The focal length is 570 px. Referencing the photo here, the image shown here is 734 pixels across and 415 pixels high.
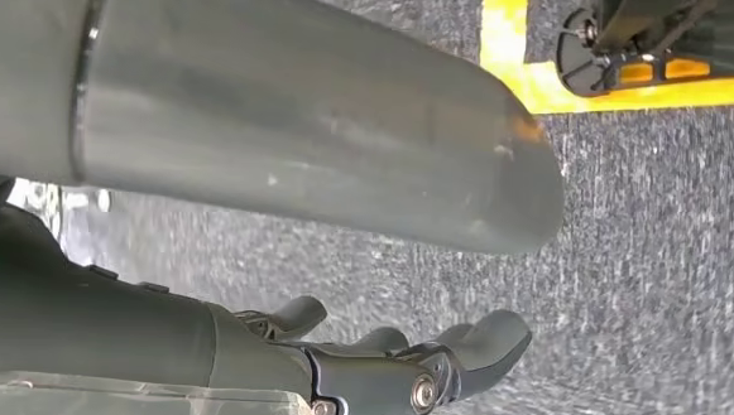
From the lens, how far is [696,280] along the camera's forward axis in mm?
586

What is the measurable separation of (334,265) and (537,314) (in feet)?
1.155

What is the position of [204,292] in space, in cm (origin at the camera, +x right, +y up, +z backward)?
(-32.9, -17.0, -115.7)

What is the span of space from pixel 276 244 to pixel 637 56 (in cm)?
66.7

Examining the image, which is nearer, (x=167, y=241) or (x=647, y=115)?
(x=647, y=115)

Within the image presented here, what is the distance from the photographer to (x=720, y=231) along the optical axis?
57.1 centimetres

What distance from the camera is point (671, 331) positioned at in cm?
60.2

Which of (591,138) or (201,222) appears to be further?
(201,222)

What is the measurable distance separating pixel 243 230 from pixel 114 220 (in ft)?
1.655

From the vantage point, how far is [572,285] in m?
0.672

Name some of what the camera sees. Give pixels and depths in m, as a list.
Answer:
- dark carpet floor [730,269]: 0.566 m

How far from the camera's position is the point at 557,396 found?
68.1 centimetres

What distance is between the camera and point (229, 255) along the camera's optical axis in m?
1.106

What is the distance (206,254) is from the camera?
1156 mm

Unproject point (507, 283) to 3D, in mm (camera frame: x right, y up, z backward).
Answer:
(181, -97, -727)

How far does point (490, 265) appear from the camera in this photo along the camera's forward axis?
741 mm

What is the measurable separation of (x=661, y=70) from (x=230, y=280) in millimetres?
824
